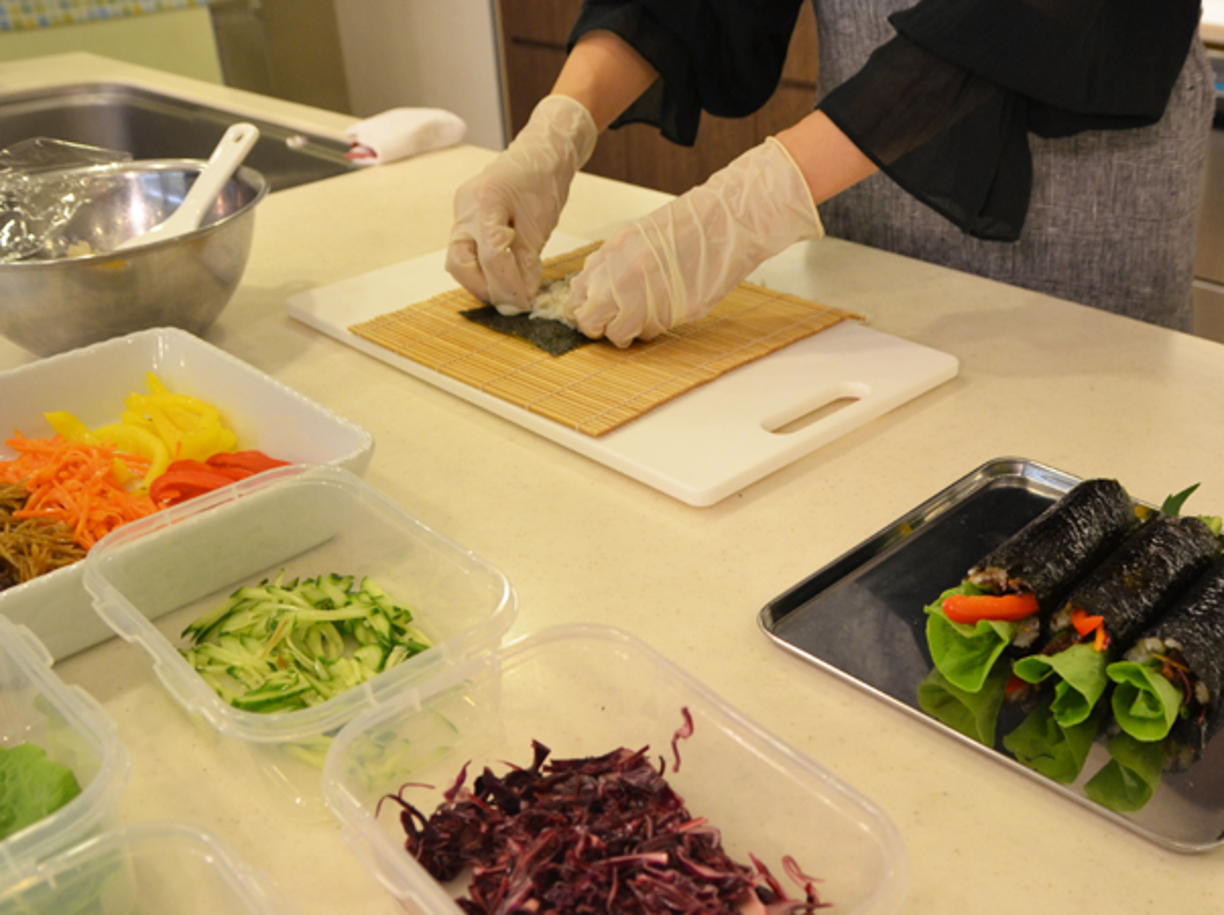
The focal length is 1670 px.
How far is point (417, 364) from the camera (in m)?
1.115
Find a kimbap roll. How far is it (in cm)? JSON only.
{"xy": [1117, 611], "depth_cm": 78.4}
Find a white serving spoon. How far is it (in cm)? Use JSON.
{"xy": [202, 188], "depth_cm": 116.7}
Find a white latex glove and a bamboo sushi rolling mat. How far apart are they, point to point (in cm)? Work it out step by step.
White latex glove: at (694, 249), depth ≈ 110.9 cm
Bamboo sushi rolling mat: at (598, 364), depth ≈ 110.1 cm
Gap in the image plane ≈ 10.0 cm
Depth gap = 110.9 - 110.1 = 0.8 cm
Straight-line distance = √(gap in the image plane² + depth gap²) = √(10.0² + 0.8²) = 10.0 cm
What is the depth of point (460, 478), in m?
0.993
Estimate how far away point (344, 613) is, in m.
0.809
